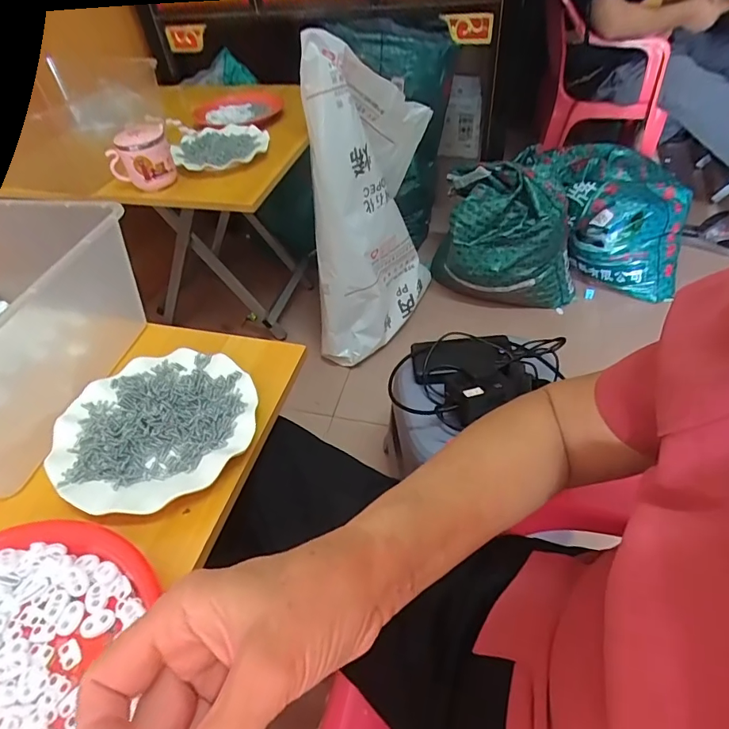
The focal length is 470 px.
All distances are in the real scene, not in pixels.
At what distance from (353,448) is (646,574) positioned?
78.3 cm

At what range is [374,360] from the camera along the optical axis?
45.18 inches

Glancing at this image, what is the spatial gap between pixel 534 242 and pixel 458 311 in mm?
260

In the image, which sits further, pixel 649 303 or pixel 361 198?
pixel 649 303

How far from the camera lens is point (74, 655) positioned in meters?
0.32

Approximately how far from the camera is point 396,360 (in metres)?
1.16

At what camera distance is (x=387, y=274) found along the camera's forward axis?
106.0cm

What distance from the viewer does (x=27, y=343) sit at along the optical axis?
0.54m

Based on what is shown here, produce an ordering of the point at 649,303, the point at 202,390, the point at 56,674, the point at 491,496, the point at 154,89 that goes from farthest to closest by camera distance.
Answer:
the point at 649,303 > the point at 154,89 > the point at 202,390 > the point at 56,674 > the point at 491,496

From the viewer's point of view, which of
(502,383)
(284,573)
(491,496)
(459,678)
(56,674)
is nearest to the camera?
(284,573)

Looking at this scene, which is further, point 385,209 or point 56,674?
point 385,209

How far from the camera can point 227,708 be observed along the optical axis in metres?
0.17

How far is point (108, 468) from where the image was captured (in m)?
0.41

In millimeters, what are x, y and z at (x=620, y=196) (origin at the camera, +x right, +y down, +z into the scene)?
(556, -365, 1022)

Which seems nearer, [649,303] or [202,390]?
[202,390]

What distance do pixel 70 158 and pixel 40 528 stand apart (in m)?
0.91

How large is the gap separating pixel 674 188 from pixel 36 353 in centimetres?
124.7

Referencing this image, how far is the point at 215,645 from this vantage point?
188 mm

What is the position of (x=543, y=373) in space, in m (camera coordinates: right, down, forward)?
(0.247, 0.013, 0.651)

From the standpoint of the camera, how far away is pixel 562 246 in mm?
1125

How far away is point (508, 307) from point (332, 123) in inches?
24.74

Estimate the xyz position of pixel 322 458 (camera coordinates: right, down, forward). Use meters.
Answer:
(-0.044, 0.097, 0.489)

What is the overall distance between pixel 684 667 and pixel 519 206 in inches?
39.51
